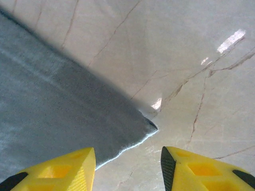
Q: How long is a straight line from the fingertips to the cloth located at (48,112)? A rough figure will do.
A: 6 cm
